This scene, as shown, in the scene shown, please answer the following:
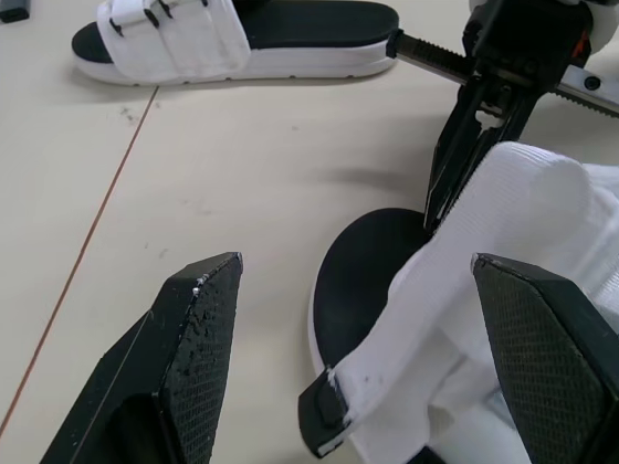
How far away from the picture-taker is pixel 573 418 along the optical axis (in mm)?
63

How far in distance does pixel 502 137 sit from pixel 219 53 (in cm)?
21.4

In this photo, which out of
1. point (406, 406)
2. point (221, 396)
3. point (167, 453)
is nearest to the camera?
point (167, 453)

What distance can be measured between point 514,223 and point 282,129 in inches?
8.45

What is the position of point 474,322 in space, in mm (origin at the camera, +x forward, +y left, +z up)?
(107, -41, -23)

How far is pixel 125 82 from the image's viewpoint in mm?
336

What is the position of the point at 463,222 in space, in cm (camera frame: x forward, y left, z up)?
(11.3, -4.1, 0.2)

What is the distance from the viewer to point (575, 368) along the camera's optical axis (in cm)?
6.3

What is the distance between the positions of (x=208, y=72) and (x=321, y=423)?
0.273 meters

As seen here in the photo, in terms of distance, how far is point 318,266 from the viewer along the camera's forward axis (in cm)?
21.9

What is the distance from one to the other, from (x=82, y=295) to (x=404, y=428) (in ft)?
0.582

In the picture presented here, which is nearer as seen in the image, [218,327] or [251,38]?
[218,327]

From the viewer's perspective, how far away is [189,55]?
0.313m

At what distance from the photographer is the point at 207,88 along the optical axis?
1.095ft

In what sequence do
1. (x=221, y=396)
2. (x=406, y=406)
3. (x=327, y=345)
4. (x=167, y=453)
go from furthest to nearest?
(x=327, y=345) > (x=406, y=406) > (x=221, y=396) > (x=167, y=453)

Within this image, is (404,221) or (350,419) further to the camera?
(404,221)

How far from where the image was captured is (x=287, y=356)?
0.190 metres

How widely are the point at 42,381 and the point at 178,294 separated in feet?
0.548

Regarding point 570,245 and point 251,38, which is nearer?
point 570,245

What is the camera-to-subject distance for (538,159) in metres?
0.099

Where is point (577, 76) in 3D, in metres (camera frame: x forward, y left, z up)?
(0.172, -0.109, 0.063)

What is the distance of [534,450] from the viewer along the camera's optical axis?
0.073 metres

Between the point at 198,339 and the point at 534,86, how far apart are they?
0.552 feet
